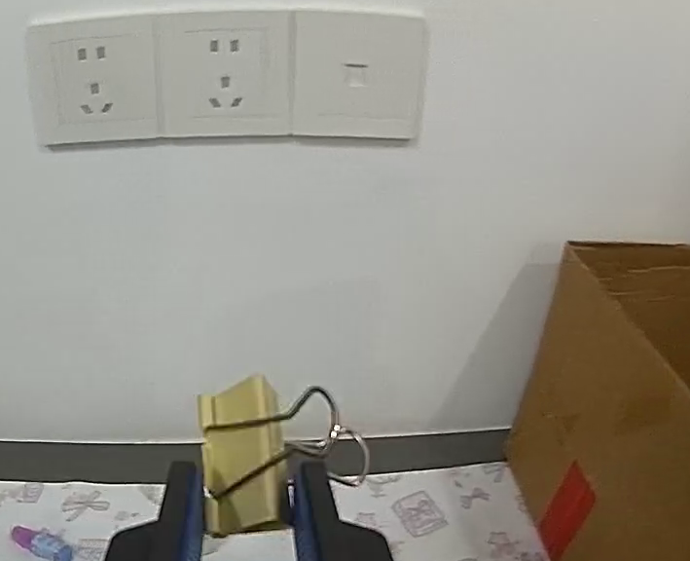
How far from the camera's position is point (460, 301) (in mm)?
492

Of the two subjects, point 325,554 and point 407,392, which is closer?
point 325,554

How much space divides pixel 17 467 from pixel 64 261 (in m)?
0.219

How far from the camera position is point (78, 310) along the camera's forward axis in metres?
0.440

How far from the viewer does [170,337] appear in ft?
1.535

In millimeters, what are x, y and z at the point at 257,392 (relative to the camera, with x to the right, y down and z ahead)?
(-19, 24, 128)

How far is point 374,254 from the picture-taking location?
45.7 cm

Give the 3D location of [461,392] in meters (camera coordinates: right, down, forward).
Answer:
(0.111, 0.103, 0.548)

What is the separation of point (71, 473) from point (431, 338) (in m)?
0.343

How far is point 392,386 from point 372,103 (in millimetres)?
255

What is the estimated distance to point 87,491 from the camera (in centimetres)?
46.4

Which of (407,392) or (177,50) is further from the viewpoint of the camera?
(407,392)

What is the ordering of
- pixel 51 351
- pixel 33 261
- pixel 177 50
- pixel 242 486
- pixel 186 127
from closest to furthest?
pixel 242 486 → pixel 177 50 → pixel 186 127 → pixel 33 261 → pixel 51 351

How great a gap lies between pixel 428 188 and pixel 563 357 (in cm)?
16.7

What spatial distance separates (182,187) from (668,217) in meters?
0.411

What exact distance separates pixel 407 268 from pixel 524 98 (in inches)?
6.26

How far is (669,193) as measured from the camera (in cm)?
46.7

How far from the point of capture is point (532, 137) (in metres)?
0.424

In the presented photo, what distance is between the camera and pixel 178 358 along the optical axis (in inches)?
18.88

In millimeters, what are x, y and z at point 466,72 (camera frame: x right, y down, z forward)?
(87, -143, 392)

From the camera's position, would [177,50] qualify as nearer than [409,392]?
Yes

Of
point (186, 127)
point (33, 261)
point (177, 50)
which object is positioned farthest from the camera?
point (33, 261)

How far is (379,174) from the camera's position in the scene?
42.3 centimetres
